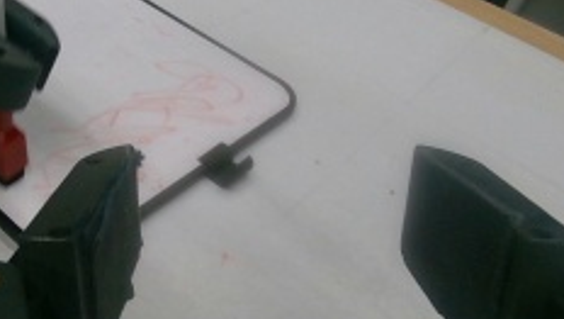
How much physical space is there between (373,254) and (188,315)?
8.2 centimetres

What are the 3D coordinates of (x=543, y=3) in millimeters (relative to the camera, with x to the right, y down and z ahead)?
(724, -433, 1557)

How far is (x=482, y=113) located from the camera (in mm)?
321

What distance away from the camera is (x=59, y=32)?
27.3 centimetres

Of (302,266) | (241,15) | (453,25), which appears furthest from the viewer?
(453,25)

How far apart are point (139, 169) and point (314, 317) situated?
0.092 metres

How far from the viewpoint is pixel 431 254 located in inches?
3.97

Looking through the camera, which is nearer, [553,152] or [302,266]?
[302,266]

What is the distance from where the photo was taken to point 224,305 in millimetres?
184

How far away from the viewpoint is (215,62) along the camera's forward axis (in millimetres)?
288

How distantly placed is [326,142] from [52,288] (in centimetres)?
20.5

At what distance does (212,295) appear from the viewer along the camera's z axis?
0.608 ft

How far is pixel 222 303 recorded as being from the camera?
0.604 feet

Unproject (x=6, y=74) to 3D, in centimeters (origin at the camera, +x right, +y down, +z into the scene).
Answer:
(-8.0, -2.5, 14.5)

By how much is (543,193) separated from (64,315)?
0.862ft

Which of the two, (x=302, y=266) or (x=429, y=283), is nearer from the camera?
(x=429, y=283)

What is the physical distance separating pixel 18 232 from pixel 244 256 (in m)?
0.083

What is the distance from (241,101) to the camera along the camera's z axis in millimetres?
267

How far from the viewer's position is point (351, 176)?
25.1 cm

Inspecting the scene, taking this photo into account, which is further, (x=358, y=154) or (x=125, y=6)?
(x=125, y=6)

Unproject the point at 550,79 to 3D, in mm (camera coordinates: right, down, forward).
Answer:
(178, -53, 373)

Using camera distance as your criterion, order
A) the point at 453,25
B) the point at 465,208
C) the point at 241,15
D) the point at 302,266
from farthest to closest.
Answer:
the point at 453,25, the point at 241,15, the point at 302,266, the point at 465,208

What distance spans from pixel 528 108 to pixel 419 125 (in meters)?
0.087
